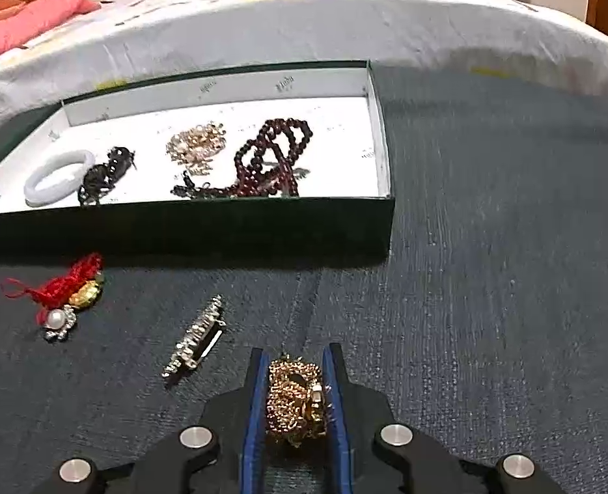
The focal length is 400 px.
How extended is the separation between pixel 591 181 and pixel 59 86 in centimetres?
75.6

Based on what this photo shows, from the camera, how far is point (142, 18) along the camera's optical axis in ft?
2.172

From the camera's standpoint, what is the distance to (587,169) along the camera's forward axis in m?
0.243

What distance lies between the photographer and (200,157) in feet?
0.905

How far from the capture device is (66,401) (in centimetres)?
14.3

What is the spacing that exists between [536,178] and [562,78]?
1.186ft

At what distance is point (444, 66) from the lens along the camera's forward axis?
47.8cm

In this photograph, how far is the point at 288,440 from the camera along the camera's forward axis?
11.9cm

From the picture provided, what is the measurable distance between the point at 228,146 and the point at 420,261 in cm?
17.2

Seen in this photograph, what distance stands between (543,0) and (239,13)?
1830 millimetres

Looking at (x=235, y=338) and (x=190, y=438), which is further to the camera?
(x=235, y=338)

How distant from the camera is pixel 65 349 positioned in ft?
0.537

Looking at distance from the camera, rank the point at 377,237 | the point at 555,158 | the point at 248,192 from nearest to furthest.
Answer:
the point at 377,237, the point at 248,192, the point at 555,158

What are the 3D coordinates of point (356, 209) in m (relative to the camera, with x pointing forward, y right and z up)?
(0.174, 0.023, 0.017)

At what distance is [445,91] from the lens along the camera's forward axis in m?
0.358

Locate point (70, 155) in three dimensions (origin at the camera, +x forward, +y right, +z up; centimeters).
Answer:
(30.3, -20.5, 8.3)

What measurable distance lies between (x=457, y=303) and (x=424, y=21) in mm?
443

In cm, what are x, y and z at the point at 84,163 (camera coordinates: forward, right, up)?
(30.1, -18.8, 7.4)

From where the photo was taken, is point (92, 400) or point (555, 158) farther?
point (555, 158)

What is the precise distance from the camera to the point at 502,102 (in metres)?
0.334

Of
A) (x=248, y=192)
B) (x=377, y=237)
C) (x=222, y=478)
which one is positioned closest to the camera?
(x=222, y=478)

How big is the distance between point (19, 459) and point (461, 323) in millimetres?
202

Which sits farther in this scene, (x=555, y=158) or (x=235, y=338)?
(x=555, y=158)
